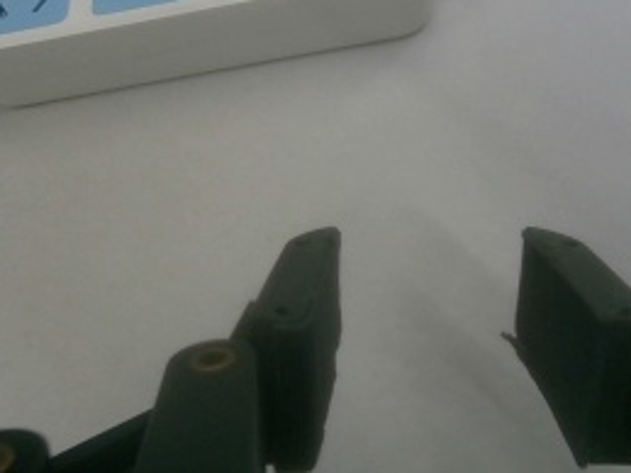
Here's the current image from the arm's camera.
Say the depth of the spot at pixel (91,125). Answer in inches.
Around 7.9 in.

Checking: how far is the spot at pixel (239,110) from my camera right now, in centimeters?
Around 18.9 cm.

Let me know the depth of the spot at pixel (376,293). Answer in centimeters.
Around 15.3 cm.

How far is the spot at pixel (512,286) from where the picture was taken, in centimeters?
Around 14.5 cm.

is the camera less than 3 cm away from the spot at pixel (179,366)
No.

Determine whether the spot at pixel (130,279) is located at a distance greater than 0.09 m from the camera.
Yes.

